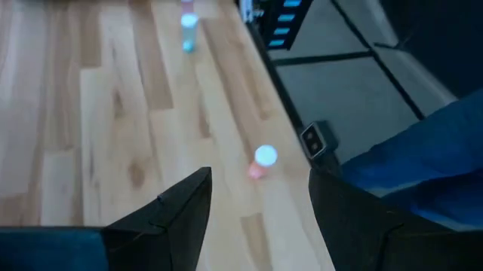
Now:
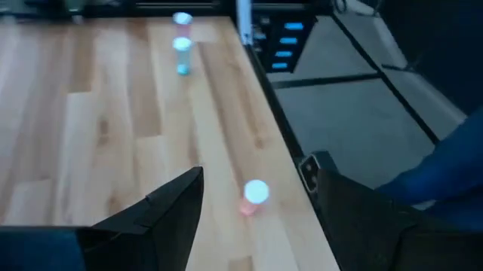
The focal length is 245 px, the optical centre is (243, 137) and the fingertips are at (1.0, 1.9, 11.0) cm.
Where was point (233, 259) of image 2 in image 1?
[245, 216]
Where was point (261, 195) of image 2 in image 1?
[271, 158]
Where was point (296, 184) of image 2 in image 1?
[298, 150]
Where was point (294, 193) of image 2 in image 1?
[296, 158]
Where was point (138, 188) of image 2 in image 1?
[155, 156]
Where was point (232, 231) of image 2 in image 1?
[242, 192]
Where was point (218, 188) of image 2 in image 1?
[228, 155]
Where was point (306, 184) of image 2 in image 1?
[307, 151]
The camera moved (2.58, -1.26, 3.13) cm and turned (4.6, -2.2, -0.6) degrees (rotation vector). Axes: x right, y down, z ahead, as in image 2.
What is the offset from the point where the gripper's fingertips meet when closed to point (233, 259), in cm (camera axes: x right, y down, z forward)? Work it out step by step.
Same point in image 1: (245, 216)
Lens distortion: small
Without the rotation = (245, 216) rotated by (-4.6, 2.2, 0.6) degrees = (254, 239)
Shift in x = 254 - 233 = 21 px
Pixels from centre = 254 - 243 = 11 px
Depth = (focal length * move right - pixels from centre * move ahead) / shift = (245 * 2.58 - 11 * 3.13) / 21 = (632.1 - 34.43) / 21 = 597.67 / 21 = 28.5 cm
Right of the camera = (x - centre x) * depth / focal length = (233 - 243) * 28.5 / 245 = -1.2 cm
Down from the camera = (y - centre y) * depth / focal length = (259 - 137) * 28.5 / 245 = 14.2 cm
From the fingertips = (right, down, depth) - fingertips = (-1.2, 14.2, 28.5) - (1.0, 1.9, 11.0) = (-2.2, 12.3, 17.5) cm
If I closed now, would that point be between the fingertips? no
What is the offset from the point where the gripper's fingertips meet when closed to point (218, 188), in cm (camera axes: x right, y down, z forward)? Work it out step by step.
Same point in image 1: (228, 155)
Lens distortion: small
Without the rotation = (228, 155) rotated by (-4.6, 2.2, 0.6) degrees = (237, 175)
Shift in x = 237 - 218 = 19 px
Pixels from centre = 237 - 243 = -6 px
Depth = (focal length * move right - pixels from centre * move ahead) / shift = (245 * 2.58 - (-6) * 3.13) / 19 = (632.1 - (-18.78)) / 19 = 650.88 / 19 = 34.3 cm
Right of the camera = (x - centre x) * depth / focal length = (218 - 243) * 34.3 / 245 = -3.5 cm
Down from the camera = (y - centre y) * depth / focal length = (188 - 137) * 34.3 / 245 = 7.1 cm
From the fingertips = (right, down, depth) - fingertips = (-3.5, 7.1, 34.3) - (1.0, 1.9, 11.0) = (-4.5, 5.2, 23.3) cm
If I closed now, would that point be between the fingertips? no
